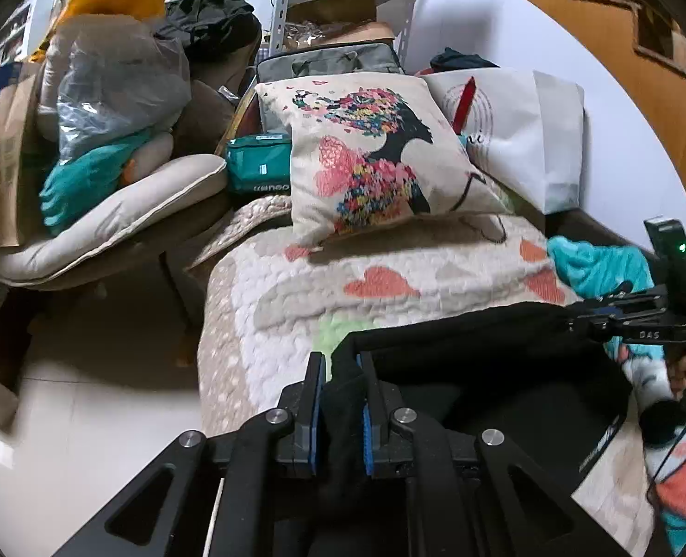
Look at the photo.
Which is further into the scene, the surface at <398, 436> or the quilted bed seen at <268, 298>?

the quilted bed seen at <268, 298>

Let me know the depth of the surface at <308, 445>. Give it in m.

about 0.066 meters

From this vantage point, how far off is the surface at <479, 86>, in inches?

about 18.5 inches

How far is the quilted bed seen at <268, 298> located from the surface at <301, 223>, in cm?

about 10.5 centimeters

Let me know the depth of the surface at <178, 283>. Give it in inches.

about 22.5 inches

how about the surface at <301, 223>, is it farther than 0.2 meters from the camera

yes

